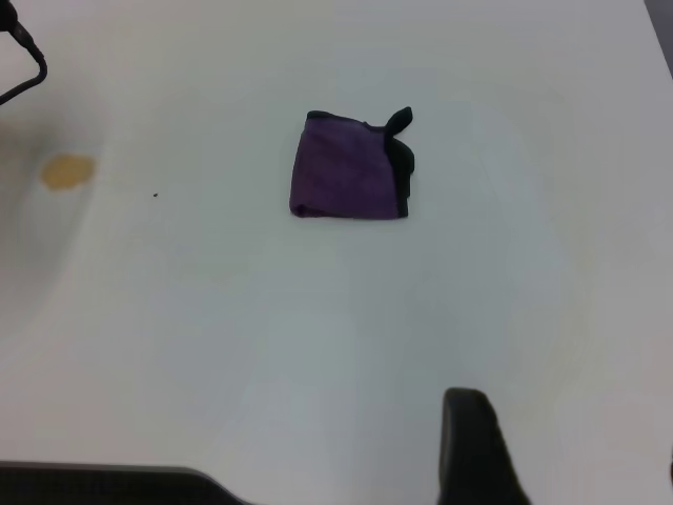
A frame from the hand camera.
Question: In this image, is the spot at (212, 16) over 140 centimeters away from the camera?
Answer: No

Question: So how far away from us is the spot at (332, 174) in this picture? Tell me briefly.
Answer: 59.6 centimeters from the camera.

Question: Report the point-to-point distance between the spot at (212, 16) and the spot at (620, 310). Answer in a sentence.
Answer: It's about 54.2 centimeters.

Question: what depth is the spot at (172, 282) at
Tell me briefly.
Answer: 55.3 centimeters or so.

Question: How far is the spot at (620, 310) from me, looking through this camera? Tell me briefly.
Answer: Looks like 54.3 centimeters.

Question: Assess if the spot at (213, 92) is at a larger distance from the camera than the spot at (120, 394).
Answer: Yes

